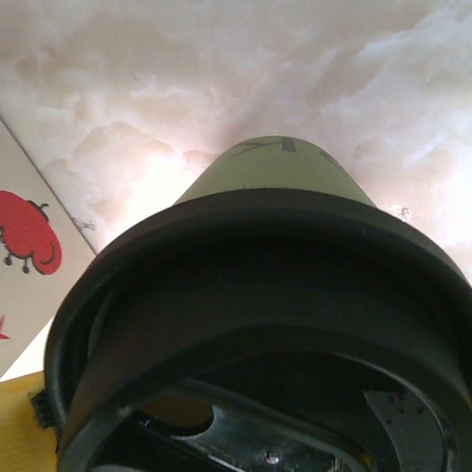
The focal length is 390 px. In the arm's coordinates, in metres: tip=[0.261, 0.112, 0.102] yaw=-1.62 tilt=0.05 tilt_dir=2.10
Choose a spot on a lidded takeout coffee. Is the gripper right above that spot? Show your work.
Lidded takeout coffee: at (271, 246)
Spot straight below the gripper: (281, 221)
Gap right in the image ≈ 0.000 m
Gap up in the image ≈ 0.044 m (measured in the arm's xy plane; from this camera angle, the point appears below the landing spot)
Image right, in the arm's axes = (cos(yaw), sin(yaw)) = (cos(-1.62), sin(-1.62)) = (-0.049, -0.999)
Image up, in the arm's axes = (-sin(yaw), cos(yaw)) = (0.999, -0.049)
Move = gap right × image right + gap up × image up = 0.000 × (-0.049, -0.999) + 0.044 × (0.999, -0.049) = (0.044, -0.002) m
New position = tip + move = (0.261, 0.112) + (0.044, -0.002) = (0.305, 0.110) m
Distance to move = √(0.044² + (-0.002)²) = 0.044 m
Lined up (within 0.02 m)? 0.044 ≥ 0.02, so no
